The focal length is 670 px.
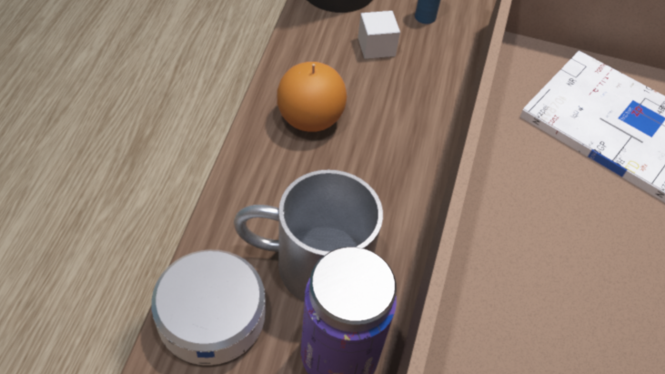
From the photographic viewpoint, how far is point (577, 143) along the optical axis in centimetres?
64.8

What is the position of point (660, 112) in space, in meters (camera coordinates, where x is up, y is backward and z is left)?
(0.074, -0.676, -0.327)

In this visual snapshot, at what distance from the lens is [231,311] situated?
49.2 centimetres

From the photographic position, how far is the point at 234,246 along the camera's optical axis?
22.31 inches

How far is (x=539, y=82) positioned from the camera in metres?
0.707

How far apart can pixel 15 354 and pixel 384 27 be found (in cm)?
107.8

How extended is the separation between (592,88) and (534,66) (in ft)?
0.212

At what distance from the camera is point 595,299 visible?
1.827ft

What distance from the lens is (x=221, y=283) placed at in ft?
1.659

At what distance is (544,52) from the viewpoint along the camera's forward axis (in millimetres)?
736

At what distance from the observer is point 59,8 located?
1.976 meters

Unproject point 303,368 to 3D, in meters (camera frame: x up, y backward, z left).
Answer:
(-0.138, -0.507, 0.022)

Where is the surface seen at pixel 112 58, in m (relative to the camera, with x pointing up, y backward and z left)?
(0.362, -1.865, 0.621)

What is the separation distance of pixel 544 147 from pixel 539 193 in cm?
5.7

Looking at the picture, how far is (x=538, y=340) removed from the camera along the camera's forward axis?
0.531 meters
